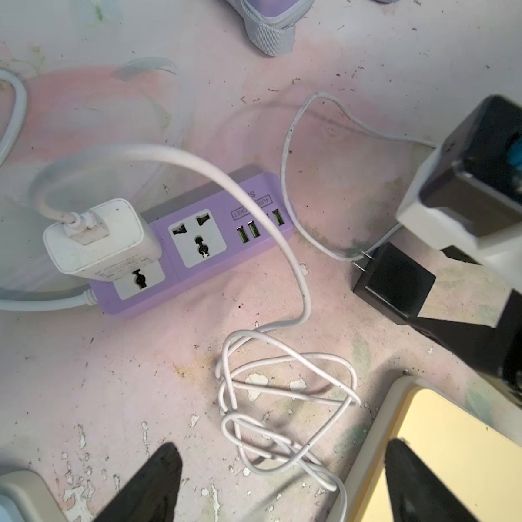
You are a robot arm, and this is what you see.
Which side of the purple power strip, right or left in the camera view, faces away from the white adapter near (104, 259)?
Right
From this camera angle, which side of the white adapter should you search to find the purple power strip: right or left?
Right
